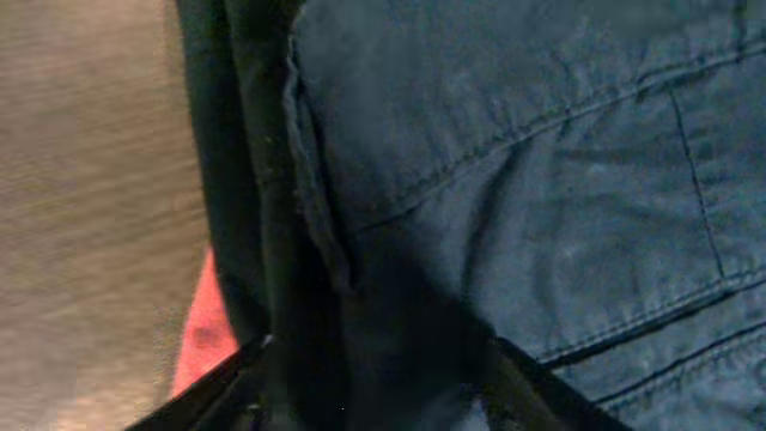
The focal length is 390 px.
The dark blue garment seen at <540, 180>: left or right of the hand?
That's right.
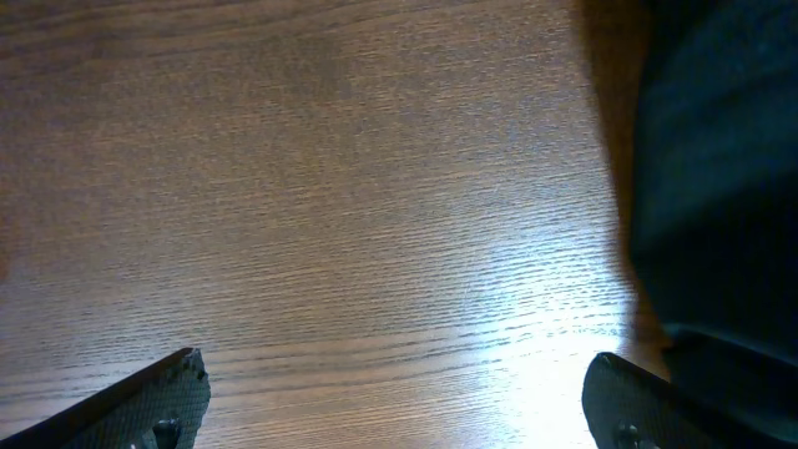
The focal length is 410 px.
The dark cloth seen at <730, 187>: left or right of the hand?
That's right.
